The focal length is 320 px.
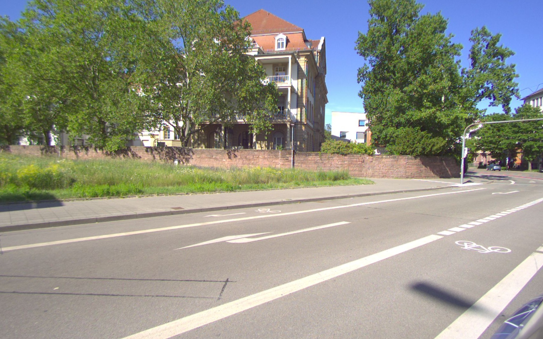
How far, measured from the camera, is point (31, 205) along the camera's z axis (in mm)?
8764

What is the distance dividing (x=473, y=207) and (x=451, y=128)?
23.5m

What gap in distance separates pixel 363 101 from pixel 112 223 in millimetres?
37671

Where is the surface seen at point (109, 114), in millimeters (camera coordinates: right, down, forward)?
(-14708, -4796, 28048)

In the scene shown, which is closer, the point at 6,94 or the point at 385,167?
the point at 385,167

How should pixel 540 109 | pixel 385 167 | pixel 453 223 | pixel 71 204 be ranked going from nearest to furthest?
1. pixel 453 223
2. pixel 71 204
3. pixel 385 167
4. pixel 540 109

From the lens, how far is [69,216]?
777cm

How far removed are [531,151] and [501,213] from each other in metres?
84.0

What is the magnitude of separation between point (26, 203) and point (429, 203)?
14.2 metres

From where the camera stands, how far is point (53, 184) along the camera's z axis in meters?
11.2

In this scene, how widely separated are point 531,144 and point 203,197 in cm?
8700

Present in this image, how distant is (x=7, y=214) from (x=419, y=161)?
3340 centimetres

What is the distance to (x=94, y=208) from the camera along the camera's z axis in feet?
29.1

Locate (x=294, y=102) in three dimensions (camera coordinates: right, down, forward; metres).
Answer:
(3.13, -8.64, 42.47)

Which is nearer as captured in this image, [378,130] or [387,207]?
[387,207]

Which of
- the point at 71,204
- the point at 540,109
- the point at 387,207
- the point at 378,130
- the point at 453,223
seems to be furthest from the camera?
the point at 540,109

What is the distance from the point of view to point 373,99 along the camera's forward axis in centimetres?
4003

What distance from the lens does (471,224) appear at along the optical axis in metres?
8.50

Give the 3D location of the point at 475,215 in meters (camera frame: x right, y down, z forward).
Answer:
(6.33, 1.36, 10.04)

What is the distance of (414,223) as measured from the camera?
842 centimetres

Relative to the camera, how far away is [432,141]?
31.6m

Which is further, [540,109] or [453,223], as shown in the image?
[540,109]

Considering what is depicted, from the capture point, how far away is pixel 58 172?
11.5 m
